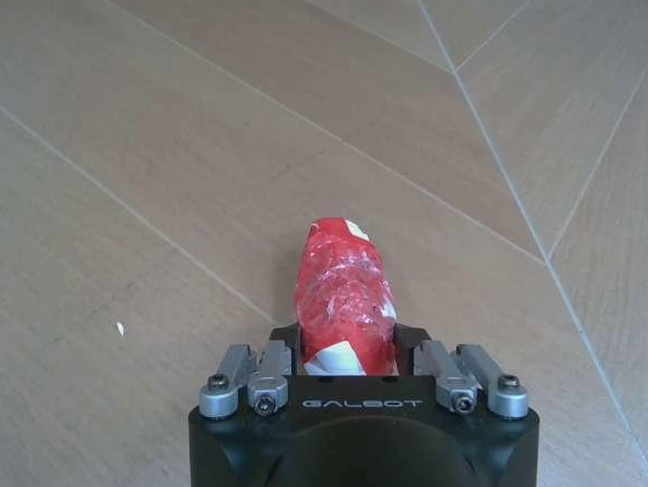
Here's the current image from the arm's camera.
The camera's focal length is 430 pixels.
how far apart pixel (90, 382) and pixel (47, 393)
Answer in centimetres.
1.9

how far apart pixel (312, 139) and pixel (223, 115)
Answer in centimetres.
7.0

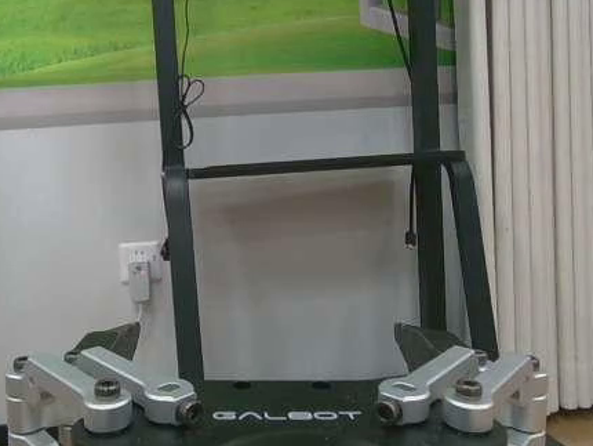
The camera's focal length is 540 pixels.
how far apart the stand at (174, 149) and the white curtain at (550, 124)
Answer in centimetres.
76.8

how far apart pixel (373, 65) and pixel (224, 267)
Answer in centimetres.
55.3

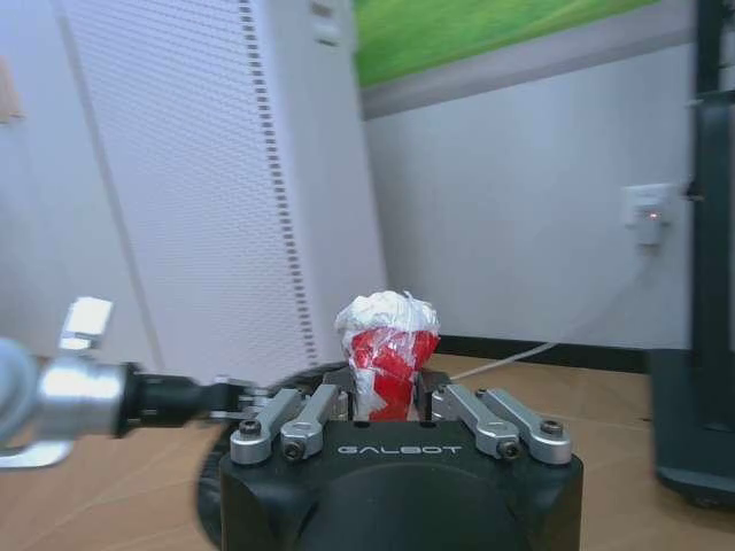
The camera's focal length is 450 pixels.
how far apart pixel (552, 55) and pixel (20, 110)
Answer in centimetres.
138.9

how far apart pixel (559, 69) and pixel (162, 218)
Answer in centimetres.
92.6

